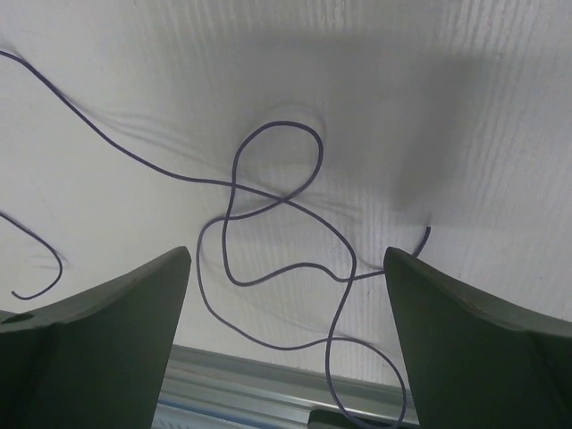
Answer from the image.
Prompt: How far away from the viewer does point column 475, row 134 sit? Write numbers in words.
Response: Six inches

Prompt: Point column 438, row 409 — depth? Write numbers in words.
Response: Four inches

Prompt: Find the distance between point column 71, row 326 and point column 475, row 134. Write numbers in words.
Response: Six inches

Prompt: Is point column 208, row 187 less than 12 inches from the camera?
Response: Yes

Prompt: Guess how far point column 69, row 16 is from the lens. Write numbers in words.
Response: Six inches

